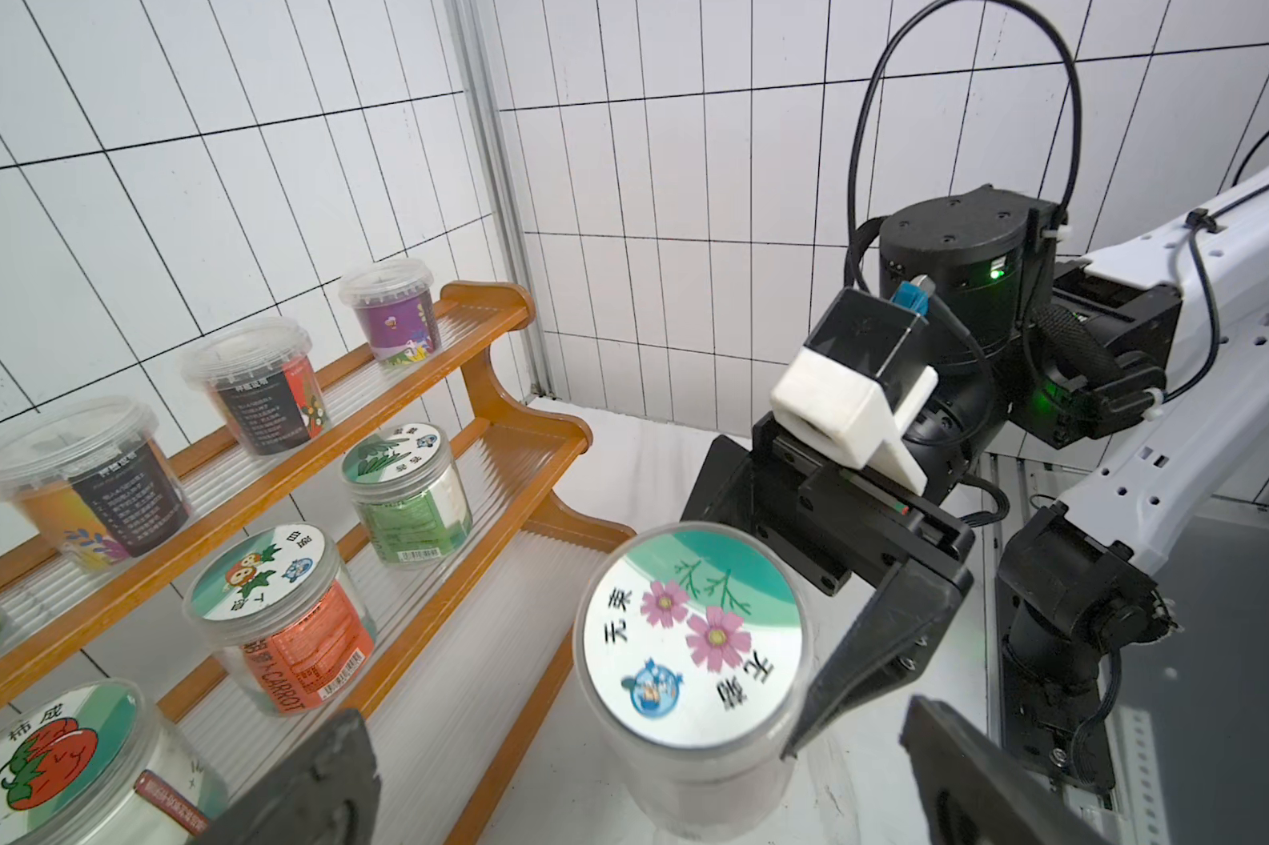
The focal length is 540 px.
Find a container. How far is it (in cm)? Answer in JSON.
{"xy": [86, 476], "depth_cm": 25.2}
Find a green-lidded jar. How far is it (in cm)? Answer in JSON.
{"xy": [401, 470], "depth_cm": 39.2}
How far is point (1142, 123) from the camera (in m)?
0.504
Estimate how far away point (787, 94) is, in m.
0.629
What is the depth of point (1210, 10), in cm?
45.2
